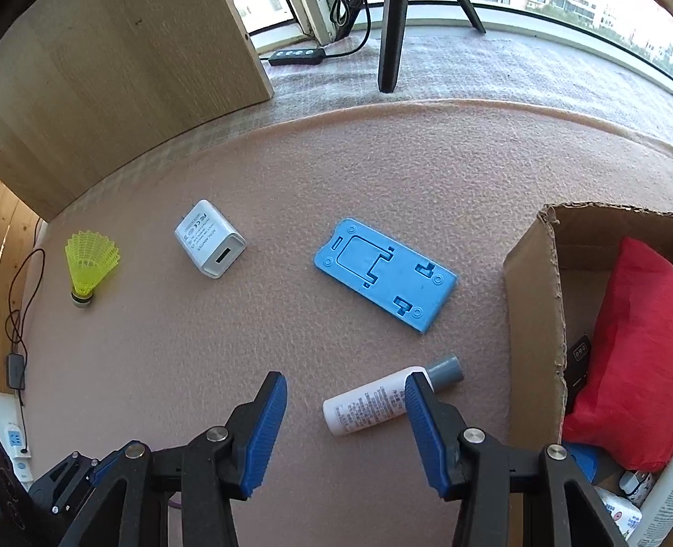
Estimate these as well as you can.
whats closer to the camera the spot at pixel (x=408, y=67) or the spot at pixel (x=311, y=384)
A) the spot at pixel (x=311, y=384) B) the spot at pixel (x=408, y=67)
A)
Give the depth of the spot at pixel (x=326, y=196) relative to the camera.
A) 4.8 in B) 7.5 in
B)
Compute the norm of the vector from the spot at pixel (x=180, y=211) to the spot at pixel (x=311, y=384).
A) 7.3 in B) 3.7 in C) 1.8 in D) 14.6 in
A)
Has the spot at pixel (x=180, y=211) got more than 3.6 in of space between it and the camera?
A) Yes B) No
A)
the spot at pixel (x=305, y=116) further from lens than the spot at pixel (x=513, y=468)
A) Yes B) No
A)
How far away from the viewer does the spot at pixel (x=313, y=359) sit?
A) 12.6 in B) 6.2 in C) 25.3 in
B)
